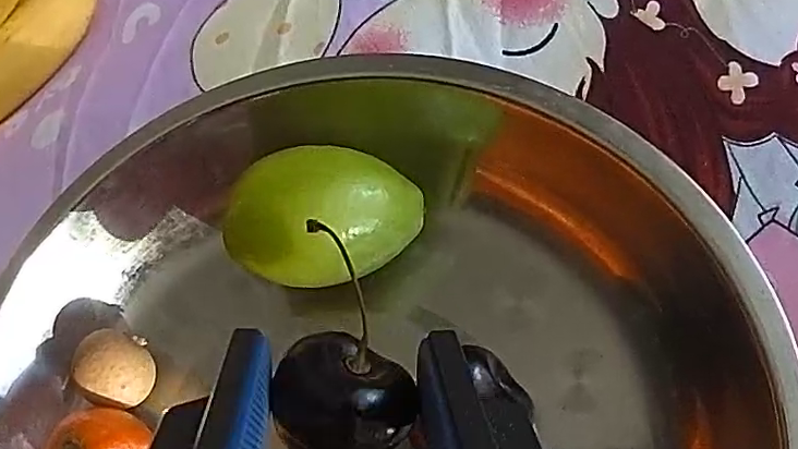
For the shiny metal bowl at pixel x=569, y=247 to end up horizontally centred in the image, which way sideways does it need to move? Left
If the robot picked up the shiny metal bowl at pixel x=569, y=247, which horizontal direction would it need to carry it to reach the green fruit at pixel x=345, y=187? Left
If the fingers spread to 0.073 m, is the green fruit at pixel x=345, y=187 too wide for them? Answer yes or no. No
